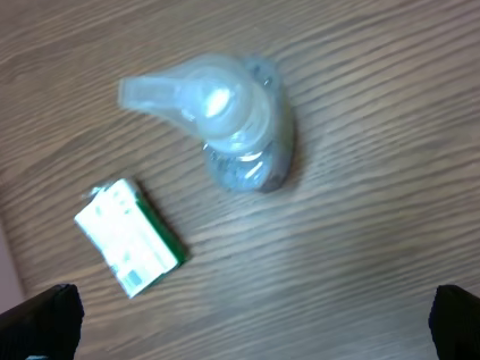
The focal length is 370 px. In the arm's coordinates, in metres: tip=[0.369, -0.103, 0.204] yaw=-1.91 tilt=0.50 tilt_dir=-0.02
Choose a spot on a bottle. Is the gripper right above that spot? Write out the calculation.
Bottle: at (215, 94)
Where the gripper would land: (295, 225)
Error right in the picture ≈ -0.024 m
Error up in the picture ≈ 0.069 m
Picture right, in the arm's axes = (cos(yaw), sin(yaw)) = (cos(-1.91), sin(-1.91)) = (-0.333, -0.943)
Picture up, in the arm's axes = (-sin(yaw), cos(yaw)) = (0.943, -0.333)
Move = error right × picture right + error up × picture up = -0.024 × (-0.333, -0.943) + 0.069 × (0.943, -0.333) = (0.073, 0.000) m
Goal = tip + move = (0.369, -0.103) + (0.073, 0.000) = (0.442, -0.103) m
Length of the move = √(0.073² + 0.000²) = 0.073 m
Lined up (within 0.02 m)? 0.073 ≥ 0.02, so no
